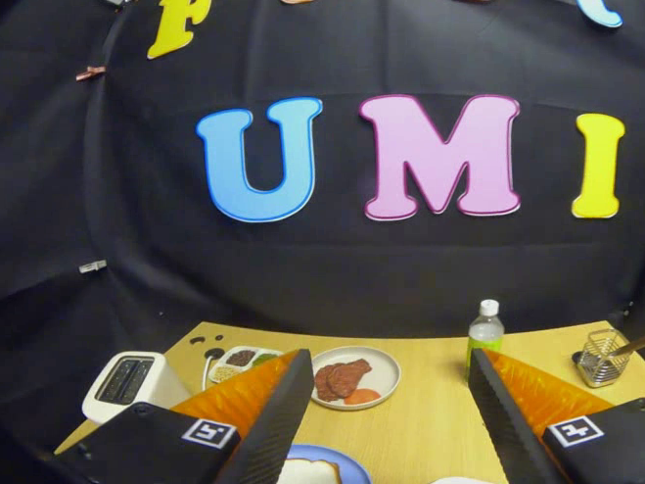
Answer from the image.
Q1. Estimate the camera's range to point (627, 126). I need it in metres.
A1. The distance between the lens and point (627, 126) is 0.455 metres.

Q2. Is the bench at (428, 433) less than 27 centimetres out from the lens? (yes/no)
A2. No.

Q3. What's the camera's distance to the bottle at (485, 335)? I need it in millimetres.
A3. The camera is separated from the bottle at (485, 335) by 441 millimetres.

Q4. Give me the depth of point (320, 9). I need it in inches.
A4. Point (320, 9) is at a depth of 22.4 inches.

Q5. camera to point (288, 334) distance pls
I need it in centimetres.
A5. The camera sees point (288, 334) at a depth of 80.8 centimetres.

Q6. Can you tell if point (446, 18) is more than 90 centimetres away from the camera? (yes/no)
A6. No.

